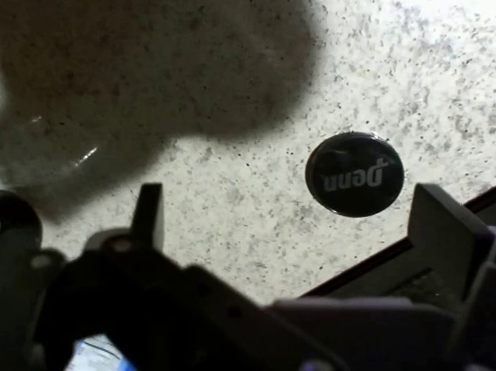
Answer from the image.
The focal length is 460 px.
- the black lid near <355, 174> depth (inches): 15.2
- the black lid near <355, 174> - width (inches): 3.2
